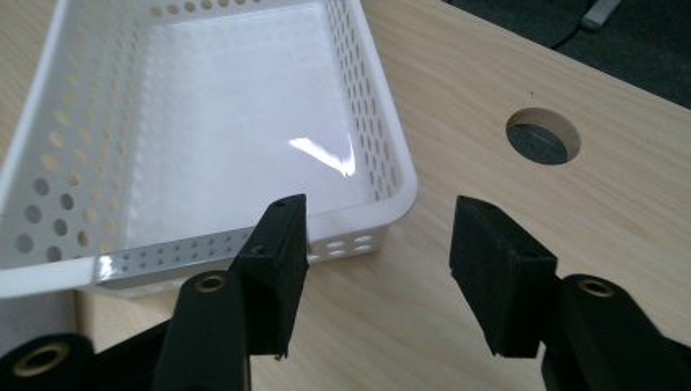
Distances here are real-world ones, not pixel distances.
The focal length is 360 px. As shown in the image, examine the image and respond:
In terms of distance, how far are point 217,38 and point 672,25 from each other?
5.276ft

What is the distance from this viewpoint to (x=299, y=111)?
25.9 centimetres

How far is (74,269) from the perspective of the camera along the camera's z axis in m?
0.13

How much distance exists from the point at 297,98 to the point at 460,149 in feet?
0.41

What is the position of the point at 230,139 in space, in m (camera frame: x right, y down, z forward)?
(-0.080, -0.039, 0.249)

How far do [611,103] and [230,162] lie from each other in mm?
276

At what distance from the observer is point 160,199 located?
229 mm

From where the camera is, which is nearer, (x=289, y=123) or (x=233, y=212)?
(x=233, y=212)

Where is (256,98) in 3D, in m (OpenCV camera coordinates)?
(-0.066, -0.073, 0.267)

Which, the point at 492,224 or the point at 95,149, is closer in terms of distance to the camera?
the point at 492,224

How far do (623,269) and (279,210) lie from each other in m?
0.21

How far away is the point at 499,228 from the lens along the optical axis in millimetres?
80

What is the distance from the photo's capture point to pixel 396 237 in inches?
8.32

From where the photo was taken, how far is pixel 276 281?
0.07 metres

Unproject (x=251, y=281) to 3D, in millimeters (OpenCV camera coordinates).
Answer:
(-19, 17, 71)

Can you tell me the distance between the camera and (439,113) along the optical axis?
25.6 centimetres

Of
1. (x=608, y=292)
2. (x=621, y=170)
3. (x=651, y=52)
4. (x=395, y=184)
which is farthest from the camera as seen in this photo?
(x=651, y=52)

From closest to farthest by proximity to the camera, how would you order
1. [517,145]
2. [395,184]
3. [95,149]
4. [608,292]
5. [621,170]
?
[608,292], [395,184], [95,149], [621,170], [517,145]

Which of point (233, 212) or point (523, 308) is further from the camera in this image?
point (233, 212)

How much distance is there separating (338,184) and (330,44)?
131mm

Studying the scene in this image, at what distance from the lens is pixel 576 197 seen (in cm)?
22.0

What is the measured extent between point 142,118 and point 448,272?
0.786 ft

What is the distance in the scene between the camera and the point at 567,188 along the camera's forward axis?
22.3 cm
